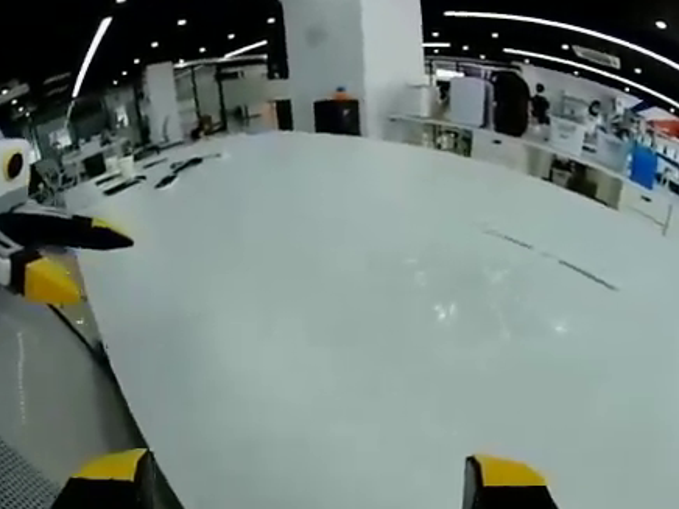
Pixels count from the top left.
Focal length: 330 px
### Let me know the depth of pixel (80,411). In mm, please. Format: JSON
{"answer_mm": 183}

### How far from the camera would you say pixel (407,458) is in mm? Format: JSON
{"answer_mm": 198}

### How far away does pixel (112,380) sit from the point where this was shot in mm? Format: JSON
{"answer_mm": 258}

### Is pixel (228,131) less than 2000 millimetres out from the lens? Format: JSON
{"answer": false}

### Is pixel (284,45) less than 7000 millimetres away from where the picture was taken? Format: JSON
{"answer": true}

### So is pixel (119,329) further from the camera than 640 millimetres, would you say? Format: JSON
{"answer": false}

### Report the depth value at pixel (50,361). In mm, please. Format: JSON
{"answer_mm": 196}

### how far between pixel (228,131) and pixel (50,361)
In mm, please. Format: JSON
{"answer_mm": 6555}

